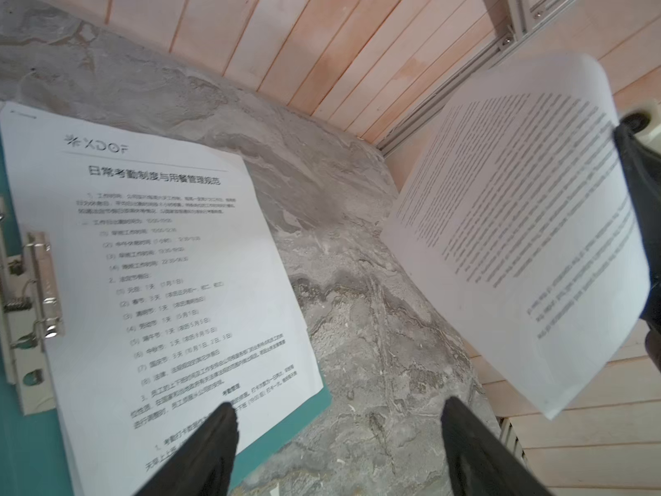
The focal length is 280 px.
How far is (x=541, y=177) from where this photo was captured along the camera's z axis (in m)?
0.190

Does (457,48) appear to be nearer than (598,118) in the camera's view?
No

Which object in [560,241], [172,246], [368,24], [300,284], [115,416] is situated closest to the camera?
[560,241]

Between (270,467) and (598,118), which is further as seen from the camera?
(270,467)

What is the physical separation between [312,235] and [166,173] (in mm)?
198

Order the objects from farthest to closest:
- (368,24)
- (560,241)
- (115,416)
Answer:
(368,24) > (115,416) > (560,241)

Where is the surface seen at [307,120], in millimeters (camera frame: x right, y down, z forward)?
(-44, -231, 549)

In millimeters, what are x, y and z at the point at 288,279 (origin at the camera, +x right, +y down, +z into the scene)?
(-51, 37, 346)

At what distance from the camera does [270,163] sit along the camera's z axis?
421 millimetres

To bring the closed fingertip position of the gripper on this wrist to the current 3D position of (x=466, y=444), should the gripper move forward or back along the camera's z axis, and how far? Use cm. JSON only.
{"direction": "back", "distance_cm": 1.9}

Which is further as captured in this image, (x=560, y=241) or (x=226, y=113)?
(x=226, y=113)

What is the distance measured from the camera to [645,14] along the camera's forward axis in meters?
0.490

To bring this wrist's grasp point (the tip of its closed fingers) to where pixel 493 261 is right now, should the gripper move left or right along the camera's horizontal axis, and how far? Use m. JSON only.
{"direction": "right", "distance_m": 0.115}

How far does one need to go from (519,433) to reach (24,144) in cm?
93.1

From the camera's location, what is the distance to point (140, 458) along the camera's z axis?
0.193 meters

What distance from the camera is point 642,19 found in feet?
1.613

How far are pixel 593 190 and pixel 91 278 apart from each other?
0.358m

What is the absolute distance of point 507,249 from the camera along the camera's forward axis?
0.626 feet

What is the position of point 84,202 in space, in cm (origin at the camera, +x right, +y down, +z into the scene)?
(-20.2, -3.5, 23.7)

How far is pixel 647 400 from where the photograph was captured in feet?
1.624

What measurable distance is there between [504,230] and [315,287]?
24.2cm

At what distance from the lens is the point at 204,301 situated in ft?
0.882

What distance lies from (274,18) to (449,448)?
20.16 inches

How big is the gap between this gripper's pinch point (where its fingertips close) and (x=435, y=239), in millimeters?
187

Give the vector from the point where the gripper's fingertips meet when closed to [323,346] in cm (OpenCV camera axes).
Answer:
(-1.1, 6.4, 25.4)

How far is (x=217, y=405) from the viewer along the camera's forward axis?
23.8 cm

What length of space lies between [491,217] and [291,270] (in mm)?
237
